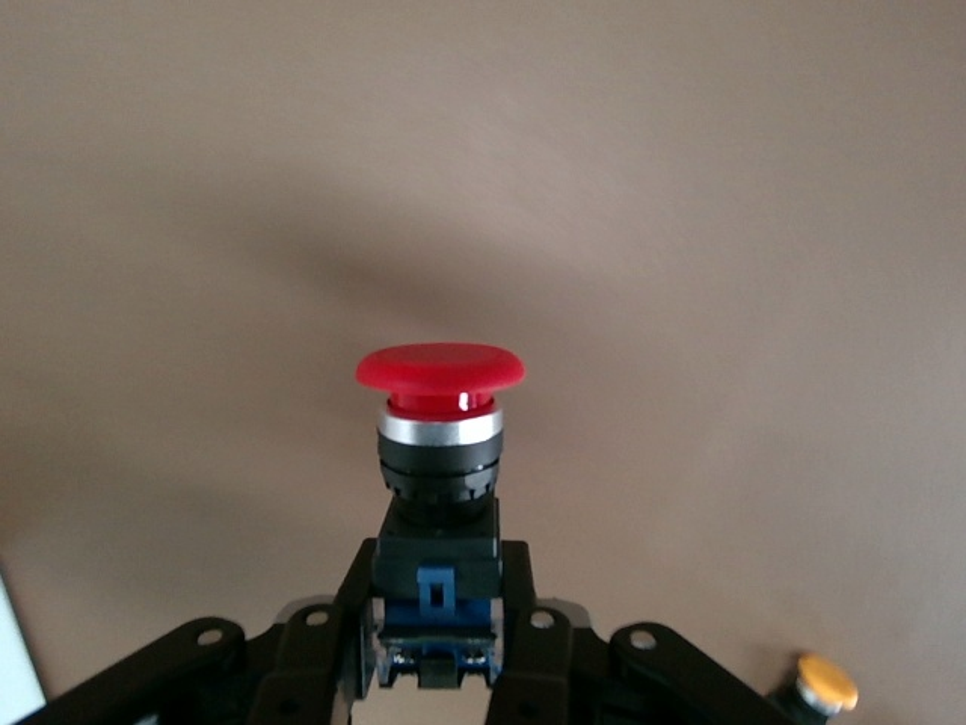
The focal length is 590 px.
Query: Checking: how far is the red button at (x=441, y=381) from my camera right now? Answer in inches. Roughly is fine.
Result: 5 inches
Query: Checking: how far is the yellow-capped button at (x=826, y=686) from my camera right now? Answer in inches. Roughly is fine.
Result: 15 inches
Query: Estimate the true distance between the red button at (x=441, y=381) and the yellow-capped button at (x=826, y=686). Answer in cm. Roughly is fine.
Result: 42 centimeters
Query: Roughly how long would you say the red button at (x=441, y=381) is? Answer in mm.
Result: 36 millimeters
